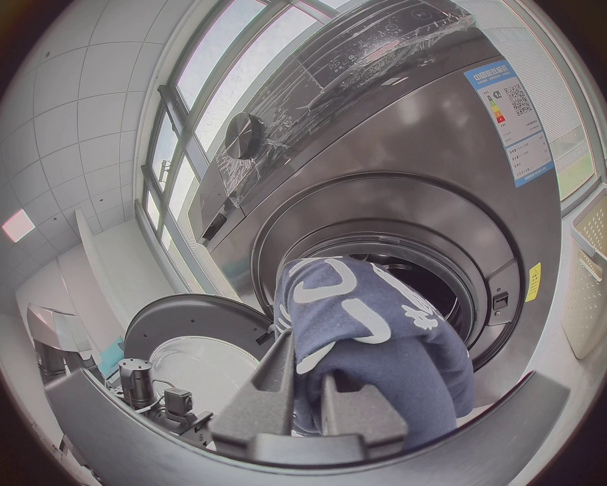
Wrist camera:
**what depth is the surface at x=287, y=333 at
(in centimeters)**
roughly 7.8 cm

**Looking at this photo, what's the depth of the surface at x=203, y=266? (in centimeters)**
roughly 222.3 cm

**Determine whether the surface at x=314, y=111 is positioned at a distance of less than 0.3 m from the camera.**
yes

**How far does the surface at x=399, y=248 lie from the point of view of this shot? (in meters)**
roughly 0.160 m

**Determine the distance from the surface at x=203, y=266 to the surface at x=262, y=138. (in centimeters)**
roughly 257.4 cm

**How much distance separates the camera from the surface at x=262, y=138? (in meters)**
roughly 0.167 m

